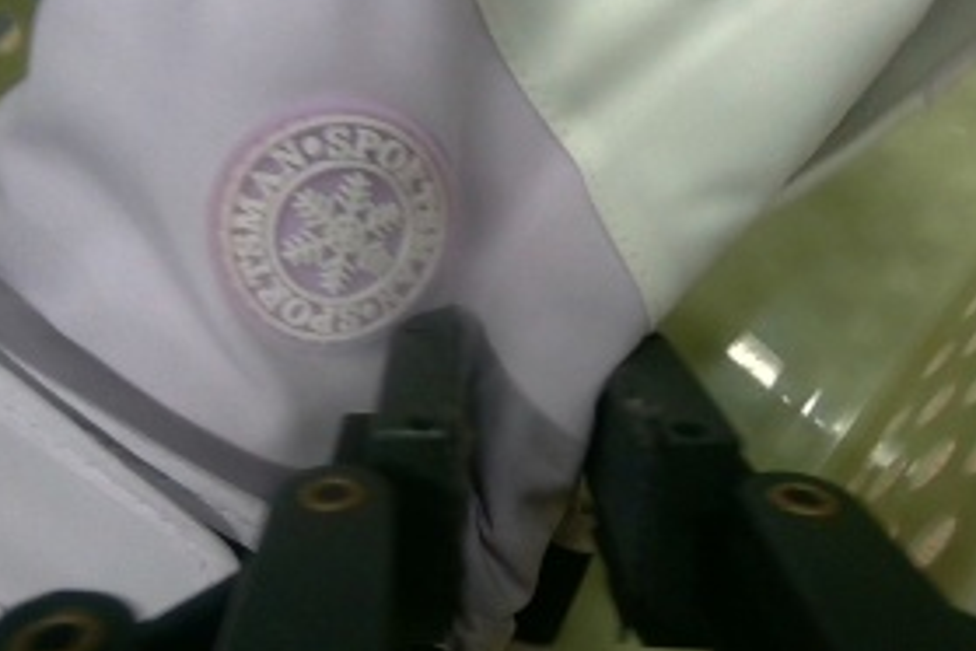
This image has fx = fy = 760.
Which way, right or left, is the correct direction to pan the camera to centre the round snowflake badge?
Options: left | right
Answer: left
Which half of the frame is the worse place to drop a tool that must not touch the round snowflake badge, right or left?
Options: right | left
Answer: left
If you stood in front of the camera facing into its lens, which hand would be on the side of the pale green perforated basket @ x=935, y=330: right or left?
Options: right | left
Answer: left
